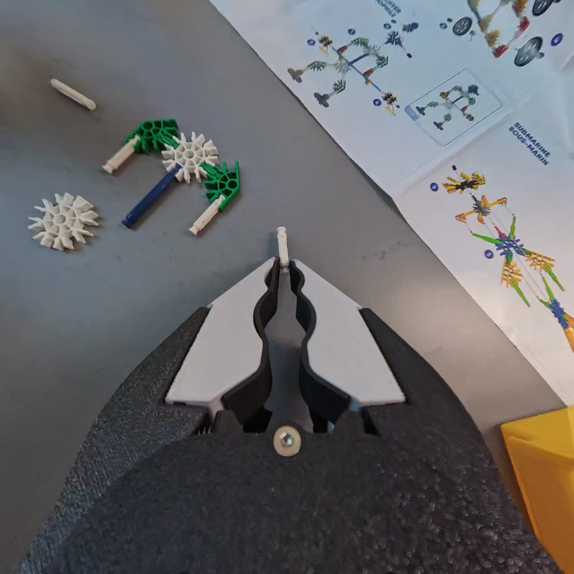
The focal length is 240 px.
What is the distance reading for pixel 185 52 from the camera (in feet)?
0.63

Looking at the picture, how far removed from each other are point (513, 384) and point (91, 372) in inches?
10.27

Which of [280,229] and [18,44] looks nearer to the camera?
[280,229]

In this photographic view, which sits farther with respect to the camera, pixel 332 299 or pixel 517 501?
pixel 517 501

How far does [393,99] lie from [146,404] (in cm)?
25.6

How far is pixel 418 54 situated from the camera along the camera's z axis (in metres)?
0.20

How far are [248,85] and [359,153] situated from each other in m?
0.10

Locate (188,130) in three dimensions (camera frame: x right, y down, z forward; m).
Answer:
(-0.073, -0.116, 0.179)

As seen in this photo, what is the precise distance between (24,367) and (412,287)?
244 mm

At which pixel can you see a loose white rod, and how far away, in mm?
[73,94], 173 mm

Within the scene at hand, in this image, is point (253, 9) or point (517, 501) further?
point (253, 9)

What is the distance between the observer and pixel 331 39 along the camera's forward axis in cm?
20.4

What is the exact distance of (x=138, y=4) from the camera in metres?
0.20

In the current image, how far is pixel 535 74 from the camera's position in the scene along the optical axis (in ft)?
0.64

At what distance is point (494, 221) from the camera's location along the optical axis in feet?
0.58

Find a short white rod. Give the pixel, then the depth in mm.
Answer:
(282, 245), 155 mm

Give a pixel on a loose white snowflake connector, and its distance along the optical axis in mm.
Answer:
(63,221), 158 mm

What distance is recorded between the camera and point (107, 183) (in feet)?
0.55

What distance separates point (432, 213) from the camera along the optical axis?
17.6 centimetres

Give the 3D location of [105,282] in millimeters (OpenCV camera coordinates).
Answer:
(-115, -3, 153)
